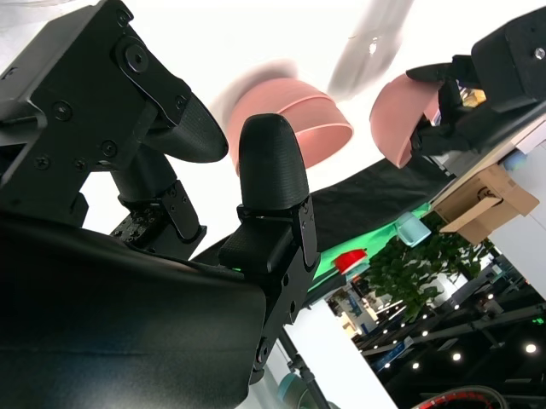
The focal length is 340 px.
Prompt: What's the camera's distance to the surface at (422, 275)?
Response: Close to 400.4 cm.

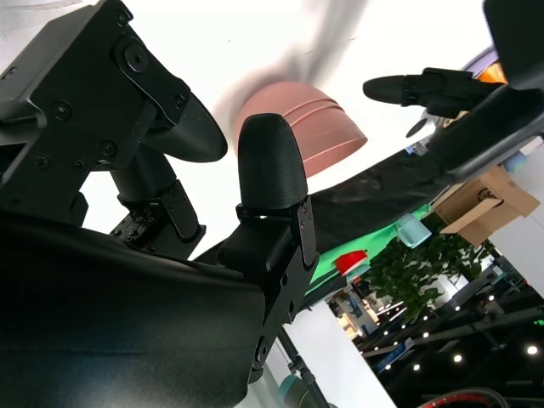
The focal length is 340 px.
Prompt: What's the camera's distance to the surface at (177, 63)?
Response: Close to 25.2 cm.

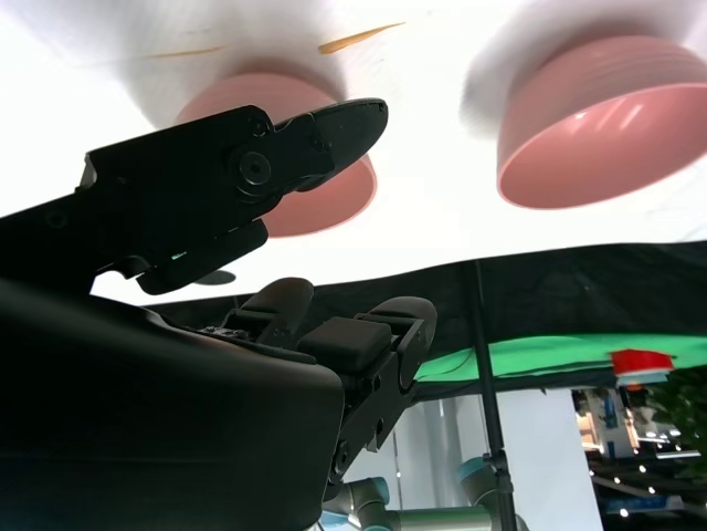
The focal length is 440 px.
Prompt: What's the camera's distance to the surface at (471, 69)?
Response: Close to 24.6 cm.

